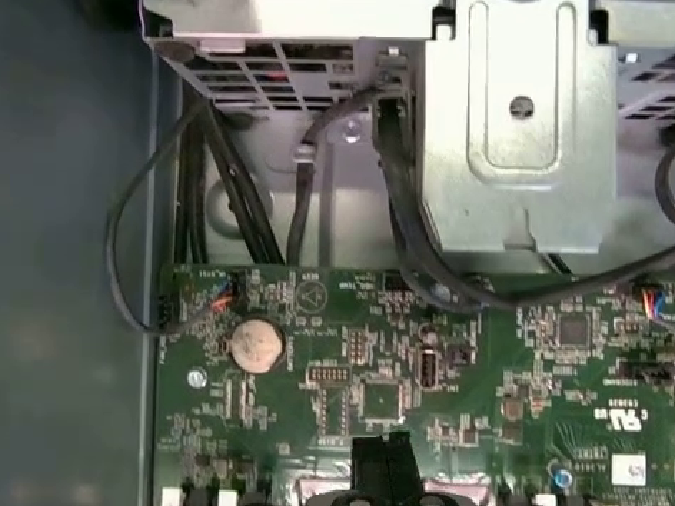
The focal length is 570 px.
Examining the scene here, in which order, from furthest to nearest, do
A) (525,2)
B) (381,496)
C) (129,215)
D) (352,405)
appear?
(352,405) → (129,215) → (525,2) → (381,496)

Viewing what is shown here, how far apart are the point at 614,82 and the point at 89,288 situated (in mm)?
158

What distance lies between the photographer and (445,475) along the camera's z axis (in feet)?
0.726

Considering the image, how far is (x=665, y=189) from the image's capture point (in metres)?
0.204

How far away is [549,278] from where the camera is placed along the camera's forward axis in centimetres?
21.9

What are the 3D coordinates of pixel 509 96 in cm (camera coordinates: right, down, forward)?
(4.3, -3.9, 13.8)

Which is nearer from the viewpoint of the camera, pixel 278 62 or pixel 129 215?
pixel 278 62

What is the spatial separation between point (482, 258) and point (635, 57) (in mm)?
102

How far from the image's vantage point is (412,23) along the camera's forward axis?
0.140 metres

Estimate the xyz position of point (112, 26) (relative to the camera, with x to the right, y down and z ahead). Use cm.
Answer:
(-7.1, -7.1, 17.6)

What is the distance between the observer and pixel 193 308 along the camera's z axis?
225 millimetres

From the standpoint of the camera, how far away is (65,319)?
0.160 metres

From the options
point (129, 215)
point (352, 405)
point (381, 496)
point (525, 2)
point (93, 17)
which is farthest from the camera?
point (352, 405)

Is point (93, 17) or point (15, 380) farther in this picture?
point (93, 17)

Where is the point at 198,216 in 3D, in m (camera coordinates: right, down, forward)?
(-0.058, -0.015, 0.240)

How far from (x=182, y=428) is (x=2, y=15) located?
159mm

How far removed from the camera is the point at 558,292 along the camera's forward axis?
210 mm

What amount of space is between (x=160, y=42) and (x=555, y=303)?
6.61 inches

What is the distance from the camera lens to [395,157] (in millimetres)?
152

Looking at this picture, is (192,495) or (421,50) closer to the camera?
(421,50)

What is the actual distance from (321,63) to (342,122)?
67 mm

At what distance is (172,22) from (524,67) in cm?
9.0

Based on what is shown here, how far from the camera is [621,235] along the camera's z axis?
23.1 centimetres
